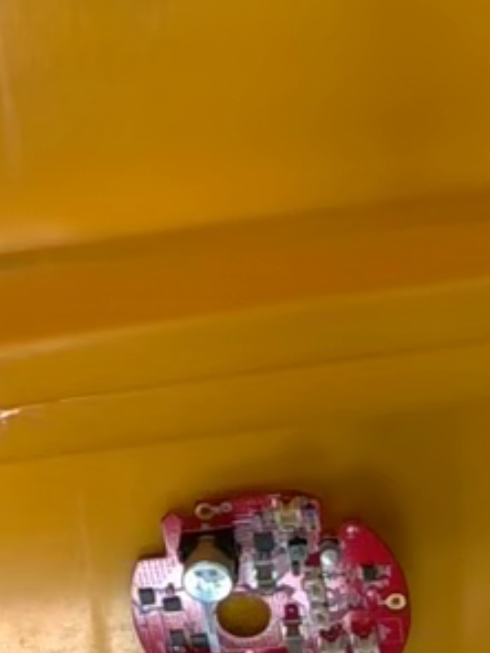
(1) Nearer to camera: pixel 182,629, or pixel 146,175?
Solution: pixel 146,175
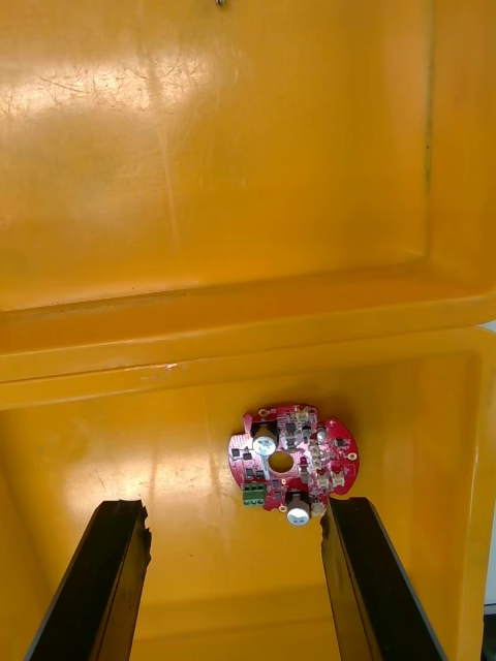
(2) Nearer to camera: pixel 267,196, or the spare board seen at 292,458?
Solution: pixel 267,196
